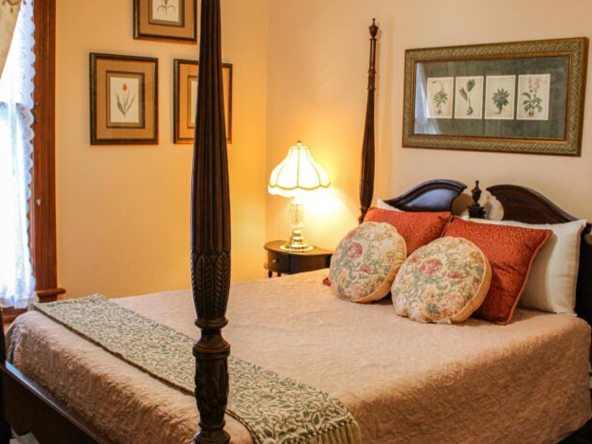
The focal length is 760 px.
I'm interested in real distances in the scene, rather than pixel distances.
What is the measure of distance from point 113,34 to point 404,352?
271cm

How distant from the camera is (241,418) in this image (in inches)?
80.7

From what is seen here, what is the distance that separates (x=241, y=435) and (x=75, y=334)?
1075 millimetres

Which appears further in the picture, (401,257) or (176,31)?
(176,31)

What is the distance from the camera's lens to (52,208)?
13.8 feet

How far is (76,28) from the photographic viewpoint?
4232mm

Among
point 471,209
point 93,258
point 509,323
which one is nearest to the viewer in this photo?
point 509,323

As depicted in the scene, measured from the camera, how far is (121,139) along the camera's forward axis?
4.47 meters

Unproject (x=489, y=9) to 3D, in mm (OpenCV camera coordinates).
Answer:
(953, -1047, 3760)

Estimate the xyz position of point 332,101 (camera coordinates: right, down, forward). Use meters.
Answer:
(0.23, -0.74, 4.64)

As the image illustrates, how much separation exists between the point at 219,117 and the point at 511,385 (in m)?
1.68

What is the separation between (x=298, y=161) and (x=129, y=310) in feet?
5.52

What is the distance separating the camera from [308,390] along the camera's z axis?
227cm

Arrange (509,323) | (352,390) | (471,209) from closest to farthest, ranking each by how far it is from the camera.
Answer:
(352,390) → (509,323) → (471,209)

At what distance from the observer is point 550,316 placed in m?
3.22

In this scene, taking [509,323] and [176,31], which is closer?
[509,323]

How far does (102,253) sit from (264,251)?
1.25m

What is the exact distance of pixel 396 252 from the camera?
11.2 ft

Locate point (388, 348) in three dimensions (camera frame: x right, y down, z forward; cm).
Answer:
(34, 46, 275)

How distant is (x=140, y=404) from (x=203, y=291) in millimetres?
656

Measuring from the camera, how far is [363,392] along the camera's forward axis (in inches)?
91.8

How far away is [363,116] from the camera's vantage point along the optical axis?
446 cm

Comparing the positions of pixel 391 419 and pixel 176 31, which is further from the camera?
pixel 176 31
